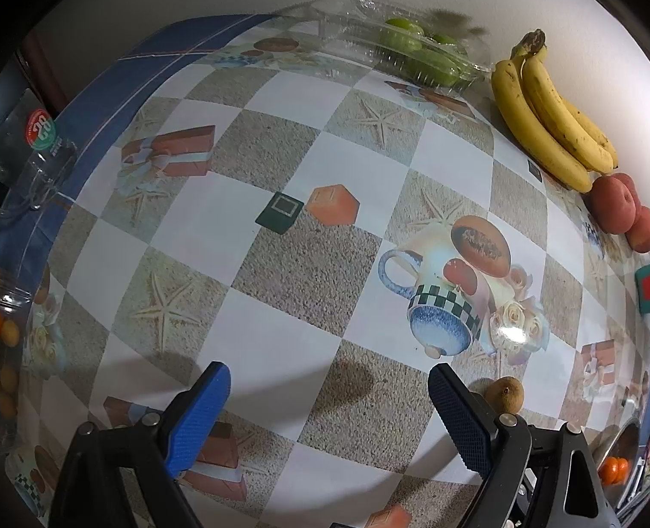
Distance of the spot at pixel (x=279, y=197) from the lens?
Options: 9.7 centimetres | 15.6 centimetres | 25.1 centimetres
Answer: 15.6 centimetres
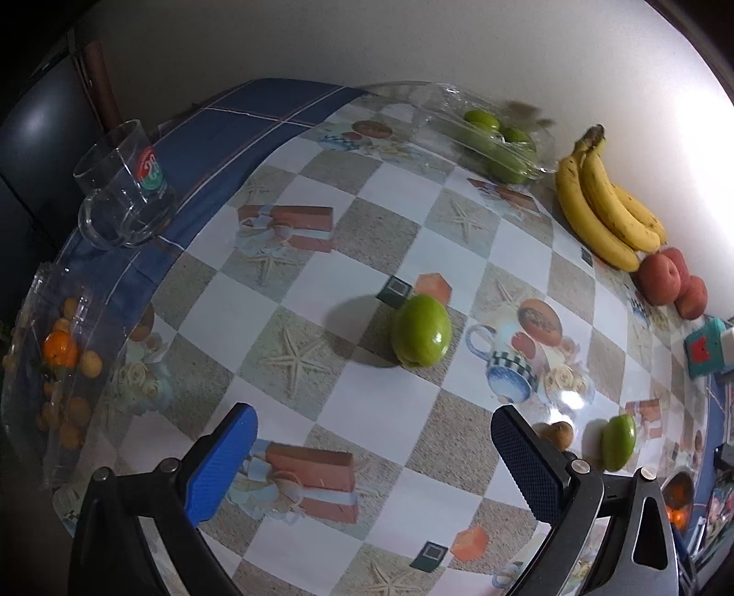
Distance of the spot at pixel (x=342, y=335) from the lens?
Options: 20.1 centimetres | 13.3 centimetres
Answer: 20.1 centimetres
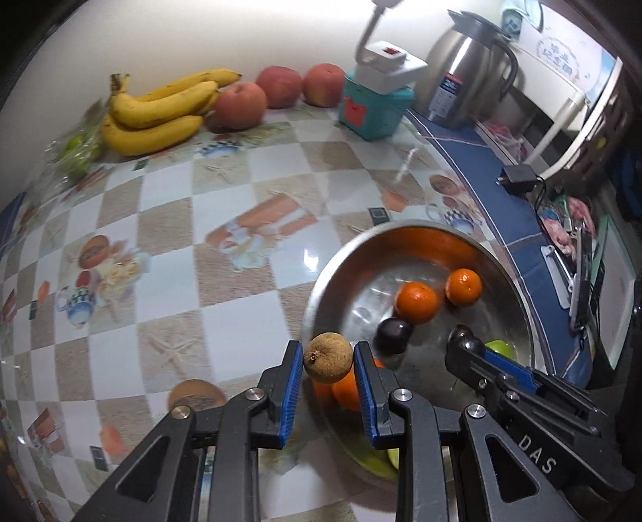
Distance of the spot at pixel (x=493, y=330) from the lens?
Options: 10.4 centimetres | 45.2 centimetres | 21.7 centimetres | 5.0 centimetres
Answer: 21.7 centimetres
